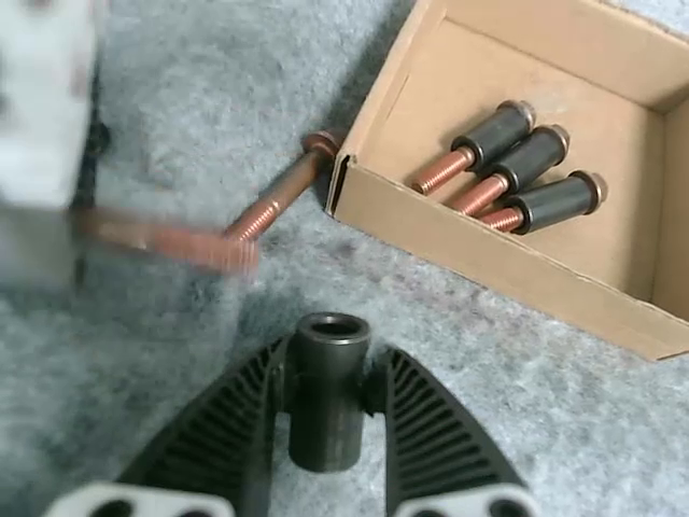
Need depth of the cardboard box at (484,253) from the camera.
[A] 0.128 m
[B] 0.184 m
[B]
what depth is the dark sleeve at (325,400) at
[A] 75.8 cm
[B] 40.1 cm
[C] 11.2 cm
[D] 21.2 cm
[C]
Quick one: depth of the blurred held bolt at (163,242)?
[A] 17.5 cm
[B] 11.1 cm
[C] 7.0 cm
[A]
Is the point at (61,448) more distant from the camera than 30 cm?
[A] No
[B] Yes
[A]
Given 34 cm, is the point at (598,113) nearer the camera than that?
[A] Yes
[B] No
[A]
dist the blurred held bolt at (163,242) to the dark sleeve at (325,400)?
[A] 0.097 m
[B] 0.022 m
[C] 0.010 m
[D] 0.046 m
[A]
